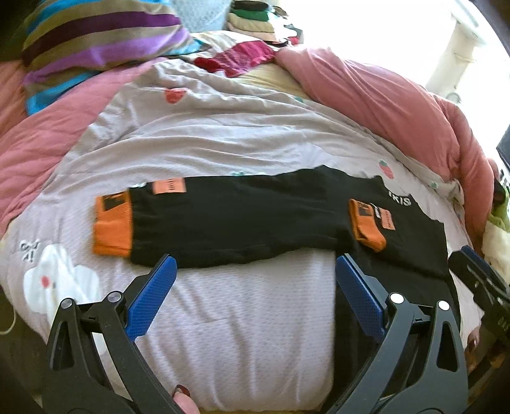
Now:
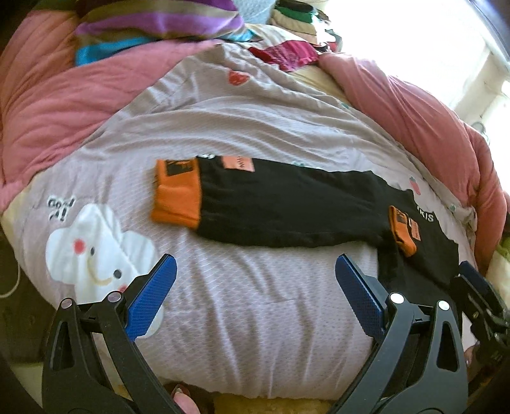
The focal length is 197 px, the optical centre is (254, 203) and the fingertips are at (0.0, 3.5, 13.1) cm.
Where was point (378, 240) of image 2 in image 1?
[331, 243]
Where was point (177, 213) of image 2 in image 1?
[112, 246]
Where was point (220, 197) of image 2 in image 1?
[150, 224]
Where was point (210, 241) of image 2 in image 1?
[146, 268]
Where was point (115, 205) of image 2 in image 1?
[67, 244]
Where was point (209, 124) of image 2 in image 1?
[144, 150]
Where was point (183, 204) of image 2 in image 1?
[117, 236]
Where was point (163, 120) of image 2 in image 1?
[102, 155]
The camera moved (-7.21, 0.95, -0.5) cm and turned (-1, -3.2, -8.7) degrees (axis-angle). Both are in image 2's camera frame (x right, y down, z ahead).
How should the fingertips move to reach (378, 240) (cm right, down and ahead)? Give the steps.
Same point in image 1: (331, 243)
Lens distortion: too large to triangulate
Depth by eye ~ 23.6 cm
Right of the camera ~ 17.5 cm
Down from the camera ~ 5.3 cm
Offset = (right, down, depth) - fingertips = (17.5, 5.3, 23.6) - (0.0, 3.5, 13.1) = (17.5, 1.8, 10.5) cm
Between the fingers? no
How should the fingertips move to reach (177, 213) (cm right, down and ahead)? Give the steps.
Same point in image 1: (112, 246)
Lens distortion: too large to triangulate
Depth by eye ~ 17.6 cm
Right of the camera ~ -7.4 cm
Down from the camera ~ 1.0 cm
Offset = (right, down, depth) - fingertips = (-7.4, 1.0, 17.6) - (0.0, 3.5, 13.1) = (-7.4, -2.5, 4.5) cm
Between the fingers? no
